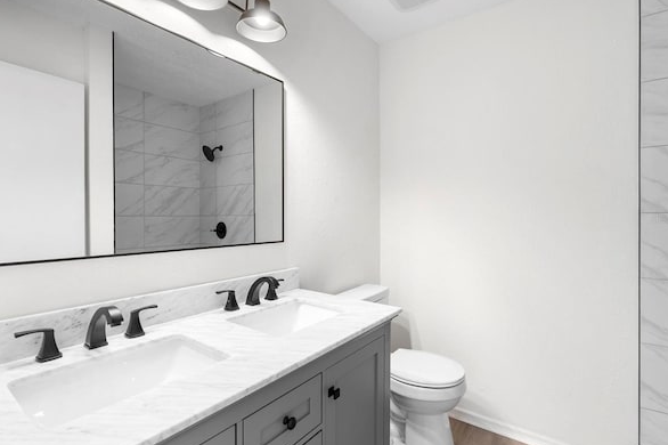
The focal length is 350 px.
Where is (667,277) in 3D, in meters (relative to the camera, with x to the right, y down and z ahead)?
(1.54, 0.26, 1.65)

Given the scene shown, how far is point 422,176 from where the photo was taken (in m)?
2.38

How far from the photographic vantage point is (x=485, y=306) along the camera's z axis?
7.09 ft

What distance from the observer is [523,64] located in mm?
2013

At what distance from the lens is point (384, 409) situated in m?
1.45

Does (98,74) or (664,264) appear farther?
(664,264)

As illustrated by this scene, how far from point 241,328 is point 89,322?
17.6 inches

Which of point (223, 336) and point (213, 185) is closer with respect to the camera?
point (223, 336)

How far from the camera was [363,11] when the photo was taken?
2.16m

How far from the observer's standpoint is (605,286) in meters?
1.82

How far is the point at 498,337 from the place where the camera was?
6.95 ft

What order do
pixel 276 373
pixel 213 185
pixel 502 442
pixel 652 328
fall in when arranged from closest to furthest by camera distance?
pixel 276 373 < pixel 213 185 < pixel 652 328 < pixel 502 442

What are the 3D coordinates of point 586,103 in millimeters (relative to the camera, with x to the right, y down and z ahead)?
(1322, -625, 1846)

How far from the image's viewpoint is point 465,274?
2.22 meters

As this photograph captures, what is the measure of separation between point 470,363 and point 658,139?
5.05ft

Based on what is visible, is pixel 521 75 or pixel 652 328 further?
pixel 521 75

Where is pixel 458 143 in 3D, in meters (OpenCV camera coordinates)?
(0.79, -0.51, 2.23)

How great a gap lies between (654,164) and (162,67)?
2.21 m

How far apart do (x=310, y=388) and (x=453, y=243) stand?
152 cm

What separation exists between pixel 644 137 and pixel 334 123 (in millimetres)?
1549

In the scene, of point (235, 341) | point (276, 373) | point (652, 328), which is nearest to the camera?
point (276, 373)

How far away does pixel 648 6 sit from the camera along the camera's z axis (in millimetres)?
1676

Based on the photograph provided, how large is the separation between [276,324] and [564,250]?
159 centimetres
